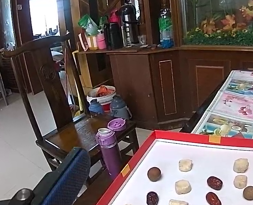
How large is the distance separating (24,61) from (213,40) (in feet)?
10.179

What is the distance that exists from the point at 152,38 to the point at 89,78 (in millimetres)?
856

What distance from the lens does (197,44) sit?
152.6cm

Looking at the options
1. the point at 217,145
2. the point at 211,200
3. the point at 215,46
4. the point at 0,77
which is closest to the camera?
the point at 211,200

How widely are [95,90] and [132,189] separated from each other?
6.054ft

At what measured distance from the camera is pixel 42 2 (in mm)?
4565

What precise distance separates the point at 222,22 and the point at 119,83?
3.380ft

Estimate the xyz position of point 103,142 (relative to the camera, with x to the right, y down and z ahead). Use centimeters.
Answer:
(-7.8, 12.8, 68.6)

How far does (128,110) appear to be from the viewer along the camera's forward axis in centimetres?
187.2

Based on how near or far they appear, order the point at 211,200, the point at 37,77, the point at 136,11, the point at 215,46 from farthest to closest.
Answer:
the point at 37,77 → the point at 136,11 → the point at 215,46 → the point at 211,200

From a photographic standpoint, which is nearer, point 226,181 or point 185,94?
point 226,181

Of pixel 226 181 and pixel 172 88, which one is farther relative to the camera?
pixel 172 88

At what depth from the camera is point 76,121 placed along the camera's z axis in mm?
1244

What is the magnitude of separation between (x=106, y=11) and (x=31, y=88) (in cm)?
219.4

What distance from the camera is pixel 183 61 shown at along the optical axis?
162.1cm

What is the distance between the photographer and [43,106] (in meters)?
2.951

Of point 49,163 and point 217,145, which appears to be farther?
point 49,163

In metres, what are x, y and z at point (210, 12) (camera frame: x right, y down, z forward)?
(0.607, -0.686, 1.407)

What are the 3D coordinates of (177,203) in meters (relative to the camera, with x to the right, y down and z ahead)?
(0.065, 0.147, 0.275)

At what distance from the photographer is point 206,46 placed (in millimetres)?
1454

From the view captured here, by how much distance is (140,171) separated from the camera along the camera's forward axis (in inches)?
15.47

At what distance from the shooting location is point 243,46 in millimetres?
1312

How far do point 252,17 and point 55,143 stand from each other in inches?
58.32
